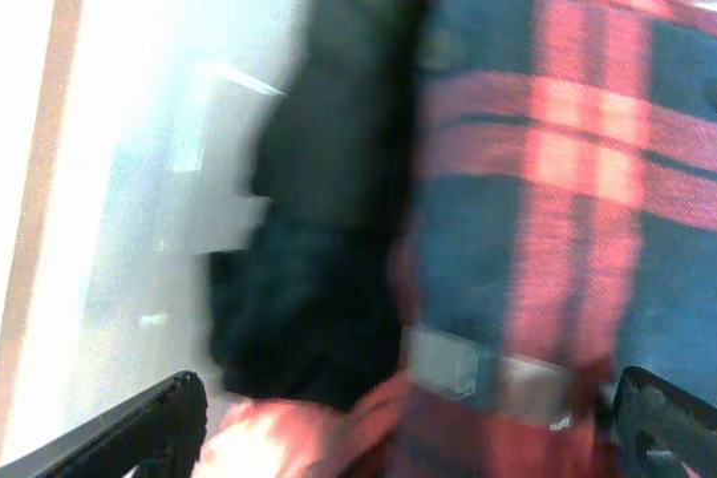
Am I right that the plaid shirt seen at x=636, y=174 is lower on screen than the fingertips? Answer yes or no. No.
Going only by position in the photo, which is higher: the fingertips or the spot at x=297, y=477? The fingertips are higher in the photo.
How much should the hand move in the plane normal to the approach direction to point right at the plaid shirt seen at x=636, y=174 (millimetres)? The sideways and vertical offset from the gripper's axis to the plaid shirt seen at x=636, y=174 is 63 millimetres to the right and 38 millimetres up.
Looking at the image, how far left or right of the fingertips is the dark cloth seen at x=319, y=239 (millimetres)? The lateral shift required before the jaws line up with the dark cloth seen at x=319, y=239 is 37 millimetres to the left.
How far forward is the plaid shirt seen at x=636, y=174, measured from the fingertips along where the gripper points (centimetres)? To be level with the plaid shirt seen at x=636, y=174, the gripper must still advance 3.8 centimetres.
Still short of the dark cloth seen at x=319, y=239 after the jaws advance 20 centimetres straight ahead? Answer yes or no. No
